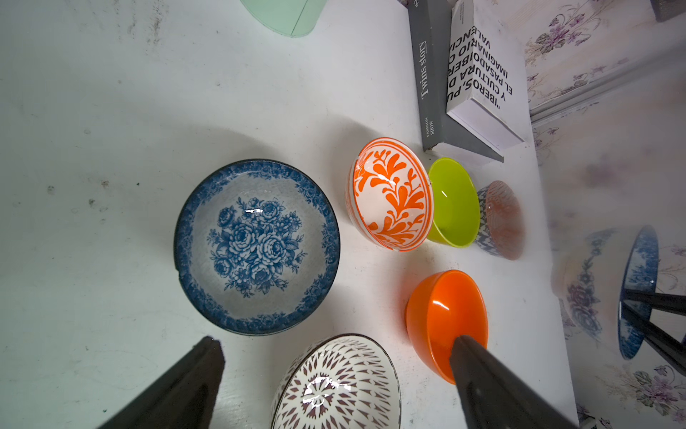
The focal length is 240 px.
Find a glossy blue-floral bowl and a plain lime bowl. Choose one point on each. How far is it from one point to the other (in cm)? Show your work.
Glossy blue-floral bowl: at (255, 236), depth ≈ 21.7 cm
Plain lime bowl: at (456, 200), depth ≈ 35.6 cm
Difference across the image ≈ 25.1 cm
Depth difference = 35.6 − 21.7 = 13.9 cm
Total distance = √(difference across the image² + depth difference²) = √(25.1² + 13.9²) = 28.7 cm
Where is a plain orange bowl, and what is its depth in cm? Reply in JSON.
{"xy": [446, 309], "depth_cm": 31.3}
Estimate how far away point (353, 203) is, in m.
0.226
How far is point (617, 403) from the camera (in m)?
0.527
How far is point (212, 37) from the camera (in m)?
0.239
